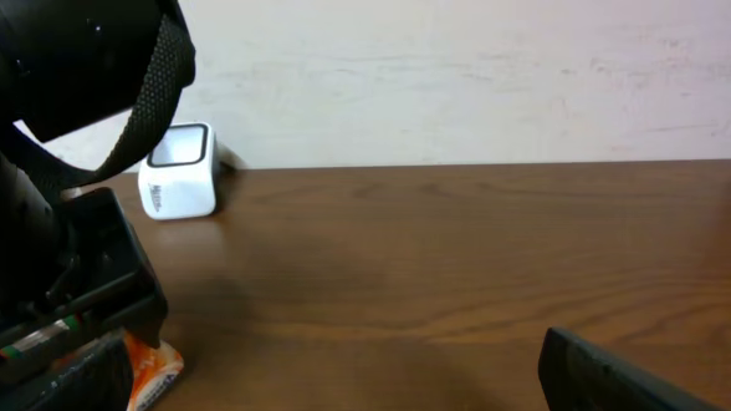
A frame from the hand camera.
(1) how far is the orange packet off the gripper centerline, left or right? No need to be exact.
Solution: Left by 11 cm
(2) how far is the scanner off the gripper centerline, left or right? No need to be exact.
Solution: Left by 18 cm
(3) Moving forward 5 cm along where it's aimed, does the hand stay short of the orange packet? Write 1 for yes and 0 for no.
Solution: 1
